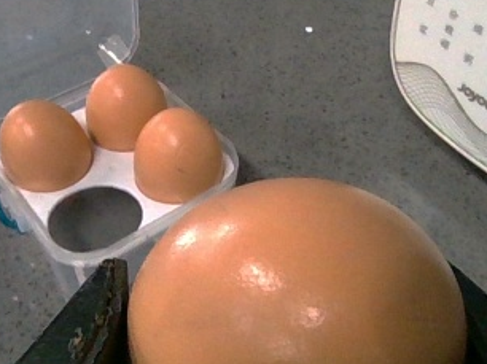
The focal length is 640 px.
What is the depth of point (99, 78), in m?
0.315
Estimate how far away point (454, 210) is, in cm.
32.1
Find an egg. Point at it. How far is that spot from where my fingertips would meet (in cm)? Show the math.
Where the fingertips would meet: at (259, 278), depth ≈ 10.0 cm
Egg: at (298, 326), depth ≈ 7.3 cm
Forward = object depth - fingertip depth = 7.3 - 10.0 = -2.7 cm
Right of the fingertips ≈ 0.2 cm
Down from the fingertips ≈ -0.1 cm
Total distance = √(forward² + right² + down²) = √((-2.7)² + 0.2² + (-0.1)²) = 2.7 cm
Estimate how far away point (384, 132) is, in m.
0.369
